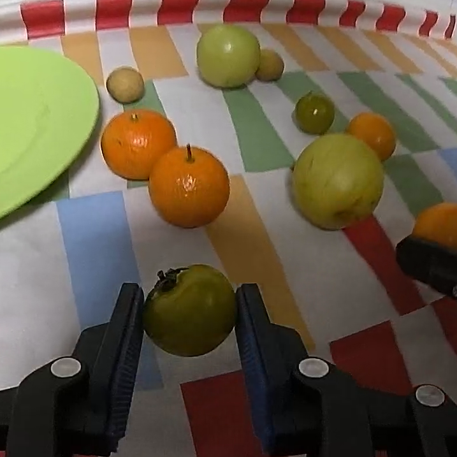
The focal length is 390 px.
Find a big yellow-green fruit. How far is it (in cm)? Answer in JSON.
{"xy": [338, 180], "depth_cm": 17.6}
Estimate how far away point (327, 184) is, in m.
0.178
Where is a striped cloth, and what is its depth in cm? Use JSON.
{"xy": [98, 247], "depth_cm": 18.5}
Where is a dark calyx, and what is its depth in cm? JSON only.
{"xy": [169, 278], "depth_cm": 11.0}
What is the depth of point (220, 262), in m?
0.184
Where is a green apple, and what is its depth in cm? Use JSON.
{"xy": [229, 56], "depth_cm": 26.7}
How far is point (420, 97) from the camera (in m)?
0.319
